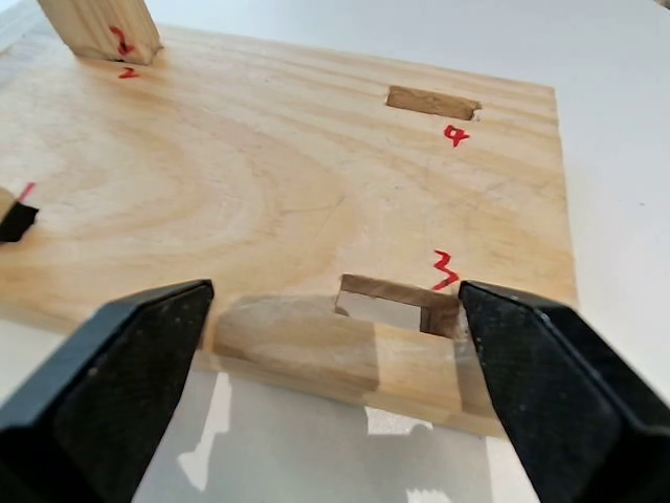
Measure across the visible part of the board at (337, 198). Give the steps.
Actual span ~ 20.6 cm
Opposite edges: (33, 196), (564, 200)
Span in pixels = sqrt((564 - 33)**2 + (200 - 196)**2) = 531 px
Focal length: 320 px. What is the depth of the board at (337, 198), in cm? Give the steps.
Depth = focal length * actual span / span in pixels = 320 * 20.6 / 531 = 12.4 cm
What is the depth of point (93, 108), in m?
0.143
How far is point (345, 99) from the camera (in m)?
0.152
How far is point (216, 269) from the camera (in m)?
0.108
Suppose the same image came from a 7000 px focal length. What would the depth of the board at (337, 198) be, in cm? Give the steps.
Depth = focal length * actual span / span in pixels = 7000 * 20.6 / 531 = 271.6 cm
